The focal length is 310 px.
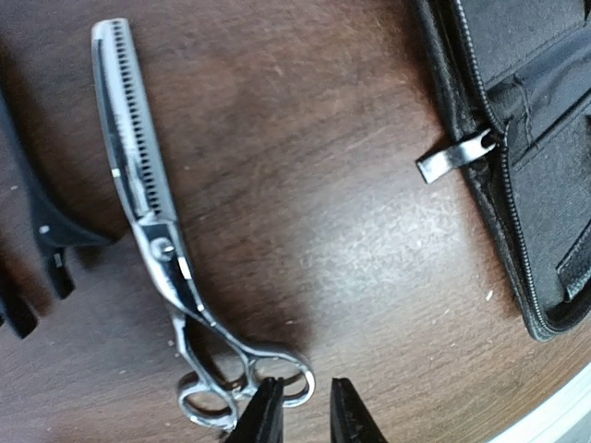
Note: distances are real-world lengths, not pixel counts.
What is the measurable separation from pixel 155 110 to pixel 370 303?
95mm

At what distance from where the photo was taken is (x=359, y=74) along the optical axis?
0.279 feet

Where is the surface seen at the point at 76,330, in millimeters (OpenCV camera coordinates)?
(-86, 38, 92)

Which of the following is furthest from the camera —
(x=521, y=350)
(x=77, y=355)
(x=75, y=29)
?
(x=521, y=350)

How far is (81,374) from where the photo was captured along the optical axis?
9.8 centimetres

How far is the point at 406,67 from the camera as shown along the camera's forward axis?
8.6 cm

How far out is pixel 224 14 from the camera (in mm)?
73

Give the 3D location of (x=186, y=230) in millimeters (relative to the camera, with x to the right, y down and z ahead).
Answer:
(-36, 0, 90)

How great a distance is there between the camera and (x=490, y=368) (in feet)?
0.453

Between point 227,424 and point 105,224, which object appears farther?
point 227,424

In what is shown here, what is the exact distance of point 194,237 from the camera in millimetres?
91

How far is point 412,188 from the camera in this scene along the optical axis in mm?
98

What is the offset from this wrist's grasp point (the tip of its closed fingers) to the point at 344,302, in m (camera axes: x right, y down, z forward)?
(0.014, -0.028, 0.014)

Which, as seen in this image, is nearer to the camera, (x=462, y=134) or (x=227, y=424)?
(x=462, y=134)

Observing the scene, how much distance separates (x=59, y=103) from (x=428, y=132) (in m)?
0.120

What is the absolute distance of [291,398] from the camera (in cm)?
11.5

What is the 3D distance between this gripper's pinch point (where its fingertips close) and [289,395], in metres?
0.028

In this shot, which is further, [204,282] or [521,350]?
[521,350]

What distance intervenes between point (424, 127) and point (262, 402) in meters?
0.097

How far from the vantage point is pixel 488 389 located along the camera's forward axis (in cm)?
14.5

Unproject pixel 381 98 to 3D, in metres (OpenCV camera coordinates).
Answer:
(0.024, -0.041, 0.088)

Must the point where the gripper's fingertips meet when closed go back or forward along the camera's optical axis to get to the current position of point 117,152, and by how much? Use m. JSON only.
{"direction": "back", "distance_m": 0.018}

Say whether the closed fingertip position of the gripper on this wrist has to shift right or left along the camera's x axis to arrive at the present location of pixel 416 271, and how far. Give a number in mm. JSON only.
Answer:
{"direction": "right", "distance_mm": 41}

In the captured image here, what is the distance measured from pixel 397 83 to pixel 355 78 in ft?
0.046

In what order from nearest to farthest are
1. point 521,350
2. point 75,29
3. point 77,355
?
point 75,29 < point 77,355 < point 521,350

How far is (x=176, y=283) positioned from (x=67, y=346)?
6.2 centimetres

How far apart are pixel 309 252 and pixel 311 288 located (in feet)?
0.043
